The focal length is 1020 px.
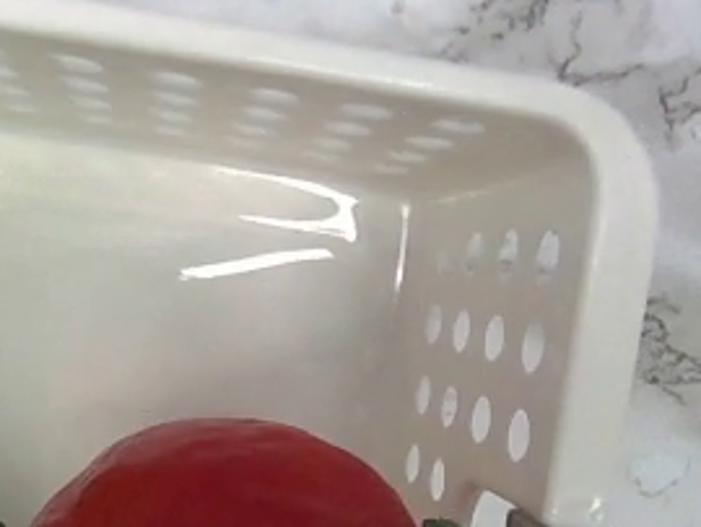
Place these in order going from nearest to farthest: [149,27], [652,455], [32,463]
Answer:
[149,27] → [32,463] → [652,455]

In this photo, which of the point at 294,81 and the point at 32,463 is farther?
the point at 32,463

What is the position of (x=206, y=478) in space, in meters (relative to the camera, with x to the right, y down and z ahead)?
(-0.018, 0.028, 0.128)

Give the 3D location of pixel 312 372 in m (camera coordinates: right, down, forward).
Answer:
(-0.009, 0.025, 0.231)

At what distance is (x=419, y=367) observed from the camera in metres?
0.218

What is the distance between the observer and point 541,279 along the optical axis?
16.9 centimetres

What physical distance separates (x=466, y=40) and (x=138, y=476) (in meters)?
0.144

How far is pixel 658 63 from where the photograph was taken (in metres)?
0.247

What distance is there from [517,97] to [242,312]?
0.314 feet

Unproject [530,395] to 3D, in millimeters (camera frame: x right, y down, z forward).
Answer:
(29, 22, 166)

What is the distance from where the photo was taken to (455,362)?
199mm

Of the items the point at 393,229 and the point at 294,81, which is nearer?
the point at 294,81

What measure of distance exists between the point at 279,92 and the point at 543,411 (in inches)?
2.51

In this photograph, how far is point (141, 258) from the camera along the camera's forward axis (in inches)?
8.80

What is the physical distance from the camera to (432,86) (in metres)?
0.151

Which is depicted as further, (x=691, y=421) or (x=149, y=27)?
(x=691, y=421)

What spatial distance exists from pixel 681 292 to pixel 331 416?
0.291 ft

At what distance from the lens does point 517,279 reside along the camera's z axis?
0.583ft

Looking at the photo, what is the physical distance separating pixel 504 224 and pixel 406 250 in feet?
0.170

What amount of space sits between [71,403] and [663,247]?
14.2 centimetres

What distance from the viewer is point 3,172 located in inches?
8.58

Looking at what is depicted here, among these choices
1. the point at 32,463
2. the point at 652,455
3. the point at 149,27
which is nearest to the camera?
the point at 149,27

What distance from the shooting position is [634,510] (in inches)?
9.75
